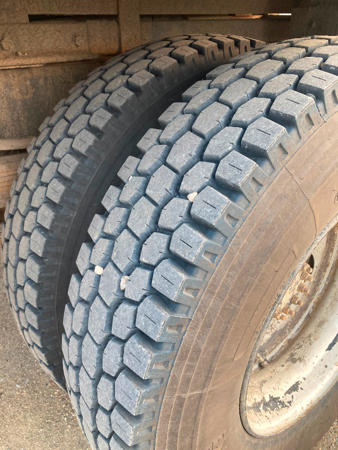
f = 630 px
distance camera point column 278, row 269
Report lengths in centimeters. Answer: Its depth is about 84.6 cm.
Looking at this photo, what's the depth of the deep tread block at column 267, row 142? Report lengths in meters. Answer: Somewhere near 0.801 m.
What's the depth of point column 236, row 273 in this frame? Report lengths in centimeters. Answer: About 81.6 cm from the camera.
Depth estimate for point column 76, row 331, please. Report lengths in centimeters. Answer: 92.2 cm.
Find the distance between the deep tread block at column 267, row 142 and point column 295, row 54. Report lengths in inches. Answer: Approximately 7.4 in.
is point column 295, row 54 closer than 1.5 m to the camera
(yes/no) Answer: Yes
